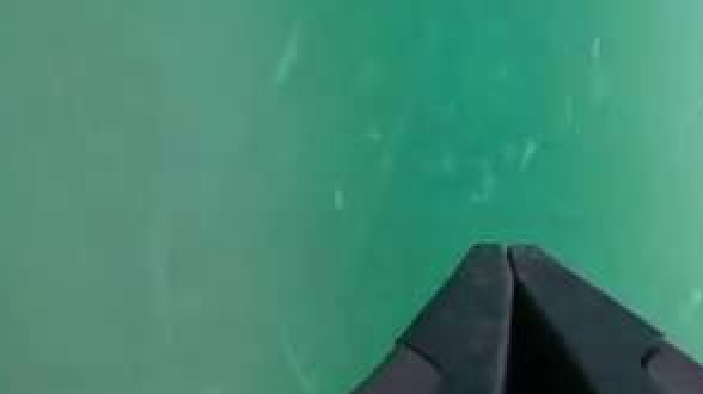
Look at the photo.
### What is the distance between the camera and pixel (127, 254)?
approx. 15.8 cm

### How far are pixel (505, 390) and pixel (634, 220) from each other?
approx. 12.5 cm

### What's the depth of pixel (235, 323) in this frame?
approx. 15.5 cm

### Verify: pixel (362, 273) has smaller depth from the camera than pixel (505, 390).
no

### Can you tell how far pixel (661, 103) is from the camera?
approx. 19.7 cm

